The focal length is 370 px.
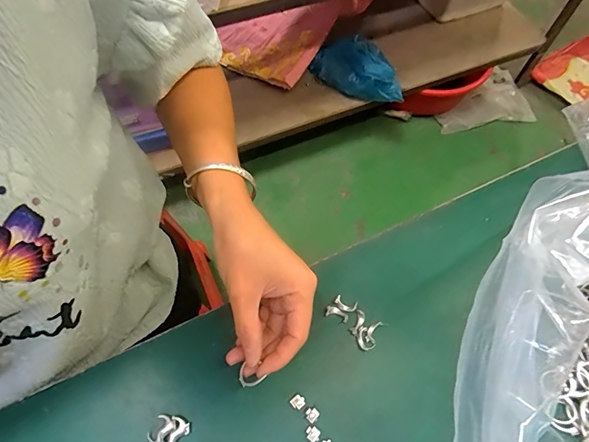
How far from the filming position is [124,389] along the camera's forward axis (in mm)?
283

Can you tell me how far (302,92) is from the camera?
1108 mm

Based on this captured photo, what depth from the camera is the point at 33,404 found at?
0.276 meters

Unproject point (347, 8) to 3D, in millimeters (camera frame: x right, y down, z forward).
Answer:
(165, -664, 1161)

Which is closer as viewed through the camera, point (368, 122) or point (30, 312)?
point (30, 312)

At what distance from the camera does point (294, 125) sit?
1.086 m

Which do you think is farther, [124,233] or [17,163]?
[124,233]

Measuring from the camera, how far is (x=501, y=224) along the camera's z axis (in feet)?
1.151

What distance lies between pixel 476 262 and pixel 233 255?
224 mm

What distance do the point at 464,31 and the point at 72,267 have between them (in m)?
1.372

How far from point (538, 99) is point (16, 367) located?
1.635 meters

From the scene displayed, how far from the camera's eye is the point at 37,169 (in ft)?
0.596

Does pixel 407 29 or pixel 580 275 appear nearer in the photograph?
pixel 580 275

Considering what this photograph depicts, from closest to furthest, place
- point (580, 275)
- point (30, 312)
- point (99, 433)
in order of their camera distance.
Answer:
point (580, 275), point (30, 312), point (99, 433)

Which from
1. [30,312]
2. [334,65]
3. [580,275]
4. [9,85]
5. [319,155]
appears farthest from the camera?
[319,155]

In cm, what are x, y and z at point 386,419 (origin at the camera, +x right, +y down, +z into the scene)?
(7.0, 15.0, 28.2)

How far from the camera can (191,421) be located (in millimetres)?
273

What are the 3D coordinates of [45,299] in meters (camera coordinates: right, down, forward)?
(-0.143, 0.045, 0.214)

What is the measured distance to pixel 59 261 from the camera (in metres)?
0.208

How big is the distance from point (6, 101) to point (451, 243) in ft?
1.114

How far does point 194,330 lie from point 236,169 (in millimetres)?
135

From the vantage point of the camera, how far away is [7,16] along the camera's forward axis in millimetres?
158

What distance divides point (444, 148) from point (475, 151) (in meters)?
0.100
